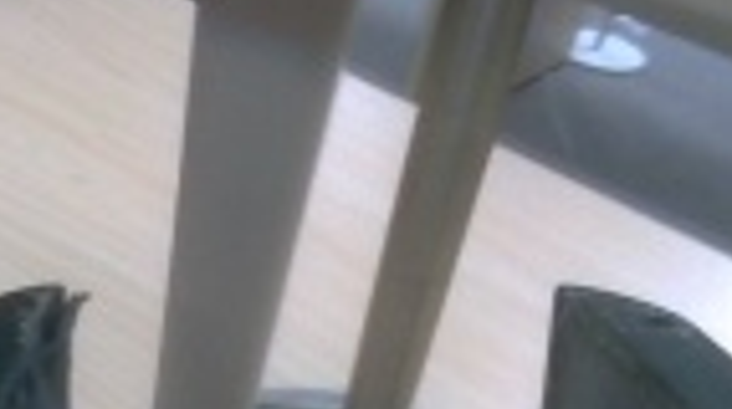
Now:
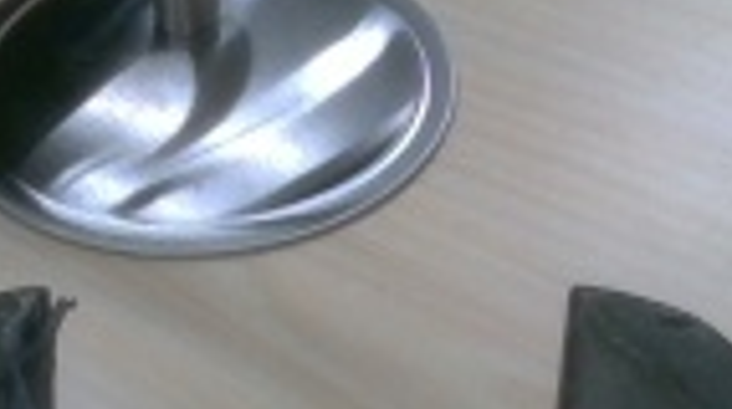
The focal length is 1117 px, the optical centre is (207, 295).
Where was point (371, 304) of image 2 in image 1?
out of view
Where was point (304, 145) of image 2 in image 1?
out of view
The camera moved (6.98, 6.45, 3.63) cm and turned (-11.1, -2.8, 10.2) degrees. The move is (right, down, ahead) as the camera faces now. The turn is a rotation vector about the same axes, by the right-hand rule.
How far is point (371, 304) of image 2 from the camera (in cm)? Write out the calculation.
Match in image 1: out of view, so can't triangulate
Depth ≈ 26.2 cm
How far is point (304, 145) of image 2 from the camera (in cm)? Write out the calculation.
Match in image 1: out of view, so can't triangulate
Depth ≈ 29.2 cm
